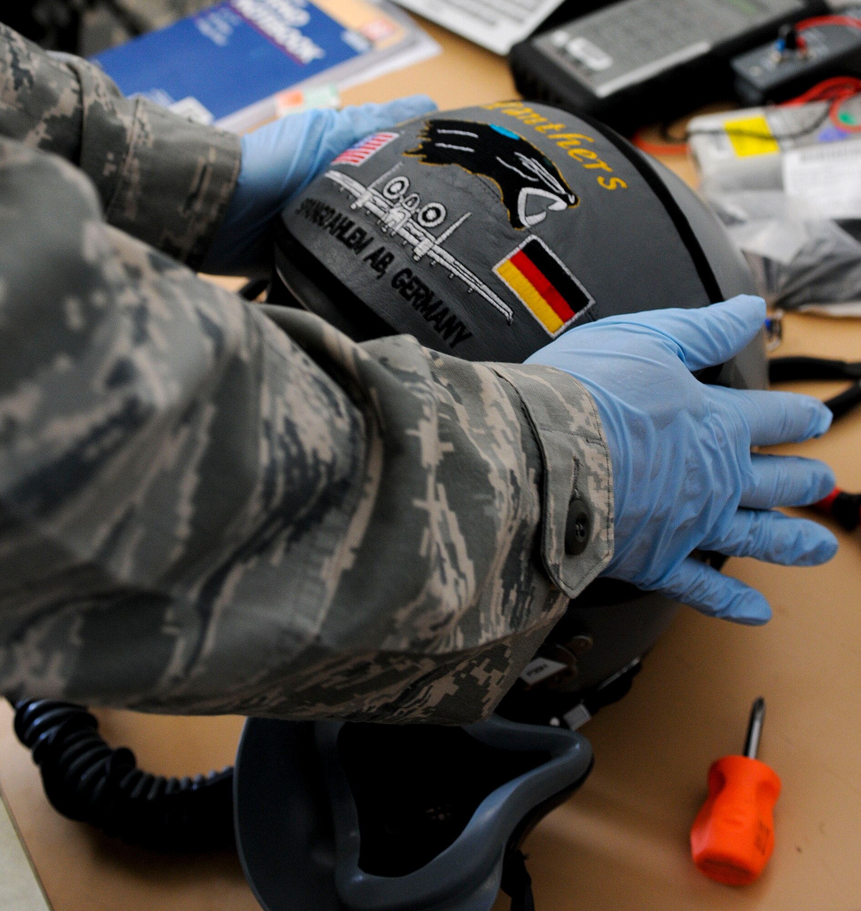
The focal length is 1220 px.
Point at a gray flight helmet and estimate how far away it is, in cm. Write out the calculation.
Location: (515, 289)
Edges: (451, 111), (638, 667)
Size in pixels = √((638 − 451)² + (667 − 111)²) = 587 px
Physical size ≈ 28.6 cm
Depth = focal length × physical size / size in pixels = 1220 × 28.6 / 587 = 59.4 cm
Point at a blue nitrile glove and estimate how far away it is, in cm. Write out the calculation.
Location: (695, 453)
Edges: (635, 314), (766, 620)
Size in pixels = √((766 − 635)² + (620 − 314)²) = 333 px
Physical size ≈ 15.7 cm
Depth = focal length × physical size / size in pixels = 1220 × 15.7 / 333 = 57.5 cm
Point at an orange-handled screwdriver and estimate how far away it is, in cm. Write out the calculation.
Location: (738, 812)
Edges: (724, 882), (760, 696)
Size in pixels = √((760 − 724)² + (882 − 696)²) = 189 px
Physical size ≈ 9.2 cm
Depth = focal length × physical size / size in pixels = 1220 × 9.2 / 189 = 59.4 cm
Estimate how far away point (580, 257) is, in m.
0.584
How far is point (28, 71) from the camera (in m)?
0.592
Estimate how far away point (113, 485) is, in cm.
39.3
